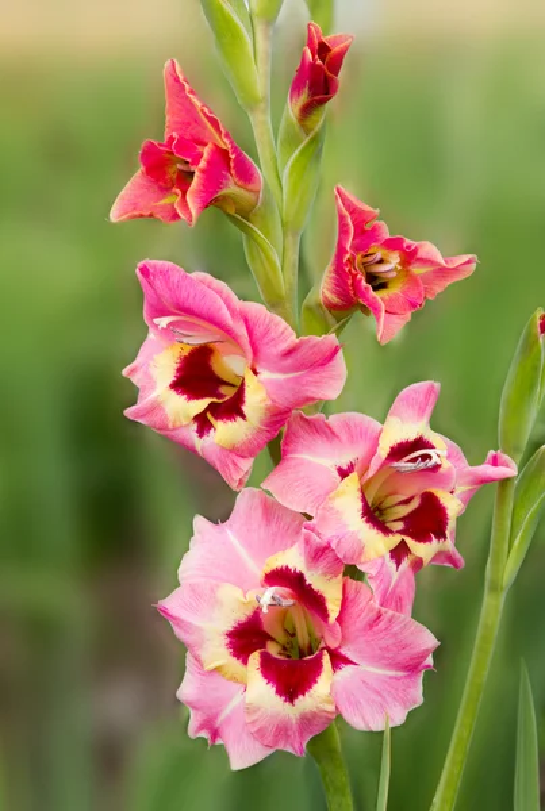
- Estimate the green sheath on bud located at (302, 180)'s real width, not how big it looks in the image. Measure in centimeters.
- 1.2 cm
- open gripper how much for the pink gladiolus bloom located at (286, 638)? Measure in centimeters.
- 8.8 cm
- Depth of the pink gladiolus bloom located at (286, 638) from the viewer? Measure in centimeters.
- 53.5 cm
